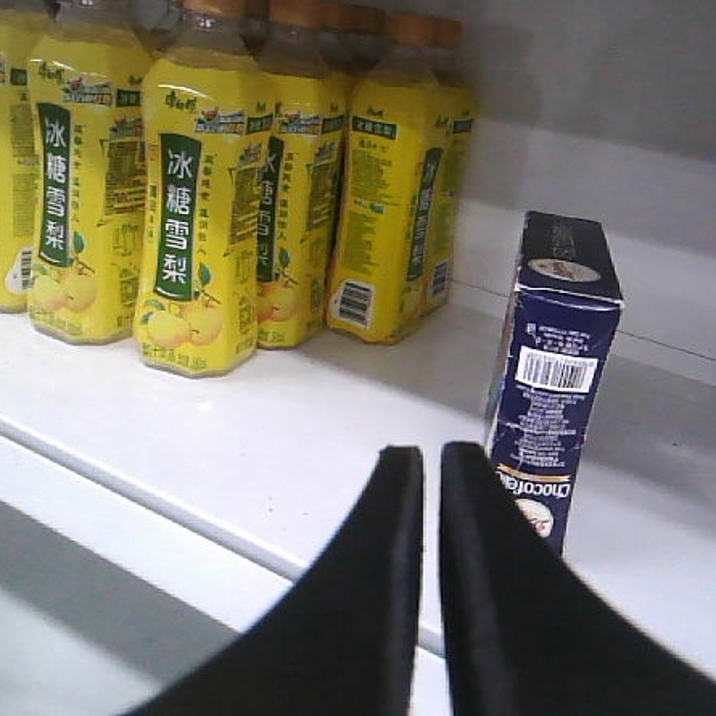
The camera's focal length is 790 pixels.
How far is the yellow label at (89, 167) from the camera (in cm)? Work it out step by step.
Real size: about 17.7 cm
Edge pixels: (89, 28), (89, 341)
Apparent size = 341 - 28 = 313 px
Depth = focal length * real size / apparent size = 790 * 17.7 / 313 = 44.7 cm
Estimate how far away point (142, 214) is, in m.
0.47
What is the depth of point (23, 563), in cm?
72.9
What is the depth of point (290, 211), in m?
0.48
